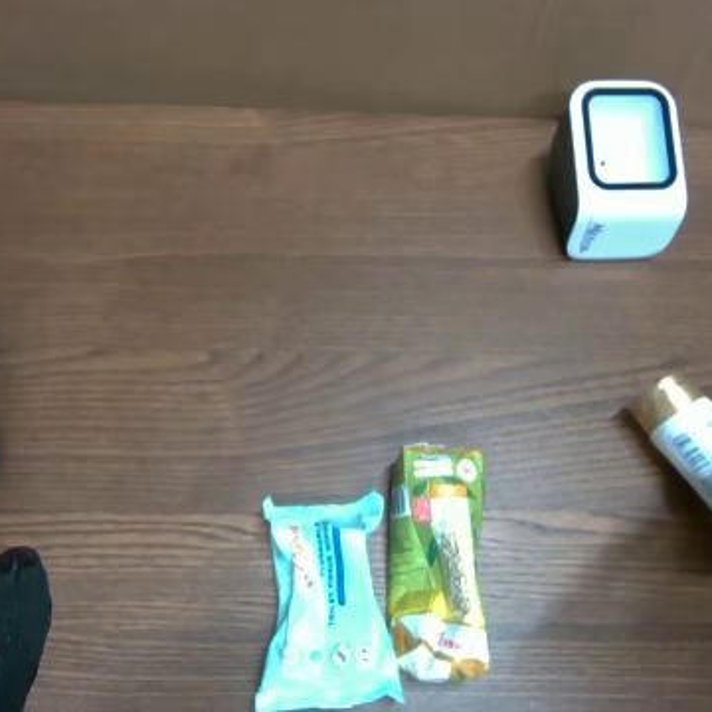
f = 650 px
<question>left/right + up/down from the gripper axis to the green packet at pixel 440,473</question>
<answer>In the gripper frame, pointing the fingers straight at the green packet at pixel 440,473 calls for a shift of 4.0 centimeters to the right and 16.8 centimeters down.</answer>
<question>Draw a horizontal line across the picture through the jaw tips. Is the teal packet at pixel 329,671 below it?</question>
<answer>Yes.</answer>
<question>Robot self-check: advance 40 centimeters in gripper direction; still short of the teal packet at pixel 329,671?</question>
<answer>No</answer>
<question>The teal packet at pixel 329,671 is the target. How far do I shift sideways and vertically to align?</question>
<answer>2.6 centimeters to the left and 25.0 centimeters down should do it.</answer>
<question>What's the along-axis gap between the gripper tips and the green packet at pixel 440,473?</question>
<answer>25.6 centimeters from the fingertips.</answer>
